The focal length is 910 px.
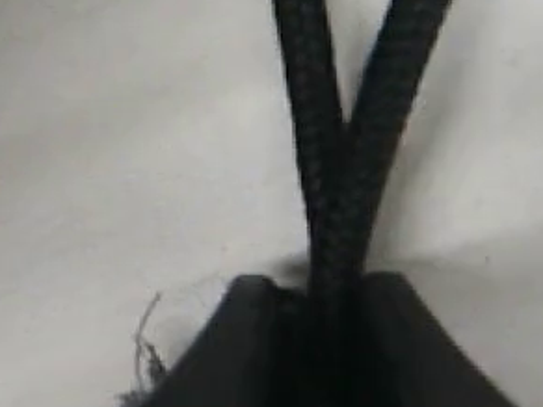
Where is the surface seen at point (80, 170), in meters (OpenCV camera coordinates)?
(-0.030, -0.005, 0.146)

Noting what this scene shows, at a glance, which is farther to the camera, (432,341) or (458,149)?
(458,149)

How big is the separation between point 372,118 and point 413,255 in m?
0.03

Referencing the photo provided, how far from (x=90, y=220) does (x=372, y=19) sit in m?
0.06

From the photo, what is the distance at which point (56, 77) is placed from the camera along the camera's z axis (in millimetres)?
144

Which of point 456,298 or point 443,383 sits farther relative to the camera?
point 456,298

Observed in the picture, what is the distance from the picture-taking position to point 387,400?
9.2 cm

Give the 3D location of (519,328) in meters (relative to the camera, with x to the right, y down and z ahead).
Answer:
(0.035, 0.018, 0.132)

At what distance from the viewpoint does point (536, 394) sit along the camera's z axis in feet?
0.44

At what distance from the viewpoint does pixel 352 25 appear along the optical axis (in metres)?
0.13

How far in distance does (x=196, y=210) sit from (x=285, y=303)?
0.02 meters

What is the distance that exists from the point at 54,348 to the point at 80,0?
5.6 cm

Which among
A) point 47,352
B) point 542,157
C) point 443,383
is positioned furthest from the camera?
point 47,352

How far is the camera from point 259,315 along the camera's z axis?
0.340 ft

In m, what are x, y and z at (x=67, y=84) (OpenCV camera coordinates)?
(-0.032, -0.019, 0.144)

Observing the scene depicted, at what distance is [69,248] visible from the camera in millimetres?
149

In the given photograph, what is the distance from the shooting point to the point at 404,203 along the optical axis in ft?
0.44

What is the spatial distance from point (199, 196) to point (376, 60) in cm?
3.9

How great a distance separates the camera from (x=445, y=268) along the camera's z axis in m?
0.13

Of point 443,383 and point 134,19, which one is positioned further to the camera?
point 134,19

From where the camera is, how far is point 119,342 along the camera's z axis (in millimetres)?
150

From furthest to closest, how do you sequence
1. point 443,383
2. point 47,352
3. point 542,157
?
point 47,352 → point 542,157 → point 443,383

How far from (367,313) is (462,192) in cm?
3.3
